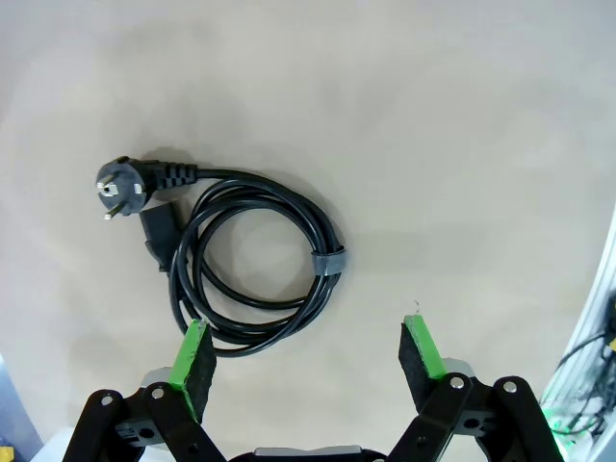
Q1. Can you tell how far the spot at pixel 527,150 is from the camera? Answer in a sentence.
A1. The spot at pixel 527,150 appears at a camera distance of 20.2 cm.

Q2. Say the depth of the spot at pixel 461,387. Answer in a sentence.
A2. From the viewpoint of this photo, the spot at pixel 461,387 is 9.2 cm away.

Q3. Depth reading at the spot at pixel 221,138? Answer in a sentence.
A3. The spot at pixel 221,138 appears at a camera distance of 20.5 cm.

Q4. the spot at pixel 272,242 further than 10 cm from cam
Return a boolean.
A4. true

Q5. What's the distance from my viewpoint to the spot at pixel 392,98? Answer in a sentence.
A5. The picture puts the spot at pixel 392,98 at a depth of 19.6 cm.

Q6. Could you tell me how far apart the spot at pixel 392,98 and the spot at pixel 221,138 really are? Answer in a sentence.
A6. In the real scene, the spot at pixel 392,98 and the spot at pixel 221,138 are separated by 10.7 cm, point to point.

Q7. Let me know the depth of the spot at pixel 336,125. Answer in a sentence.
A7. The camera is separated from the spot at pixel 336,125 by 20.2 cm.

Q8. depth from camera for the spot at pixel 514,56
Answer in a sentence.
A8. From where the picture was taken, the spot at pixel 514,56 is about 18.2 cm away.

